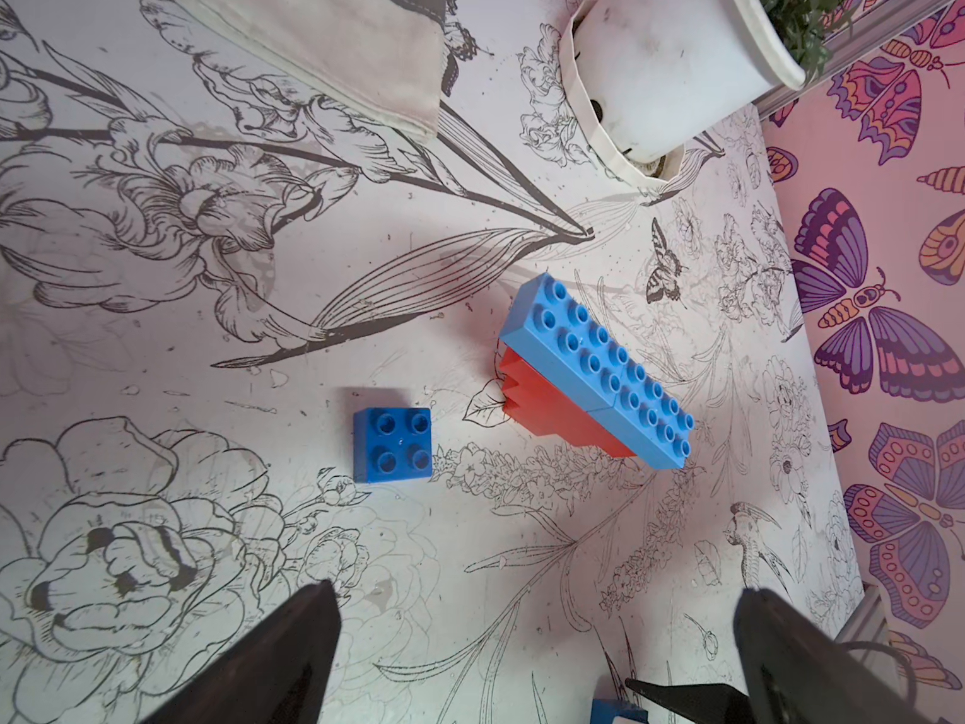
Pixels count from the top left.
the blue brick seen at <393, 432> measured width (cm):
3.4
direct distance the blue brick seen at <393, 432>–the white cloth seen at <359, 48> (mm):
205
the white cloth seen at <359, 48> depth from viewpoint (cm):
24.0
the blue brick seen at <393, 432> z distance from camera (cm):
19.3
